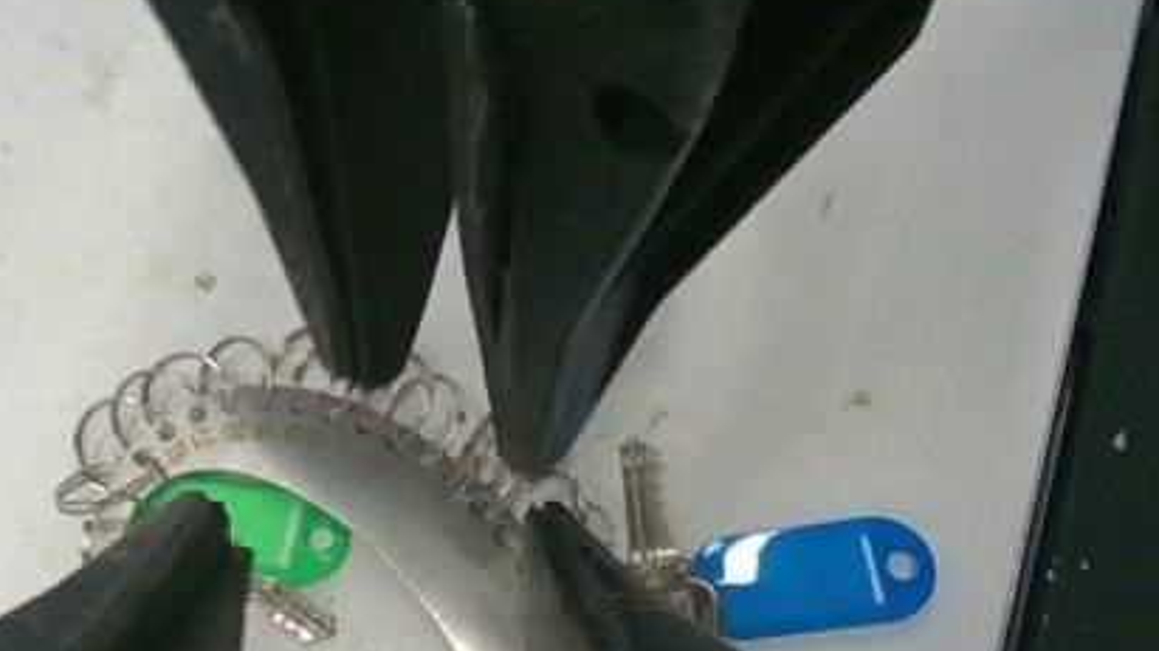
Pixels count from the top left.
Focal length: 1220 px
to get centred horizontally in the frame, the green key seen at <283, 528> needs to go right.
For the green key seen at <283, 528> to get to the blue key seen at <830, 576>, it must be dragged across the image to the right.
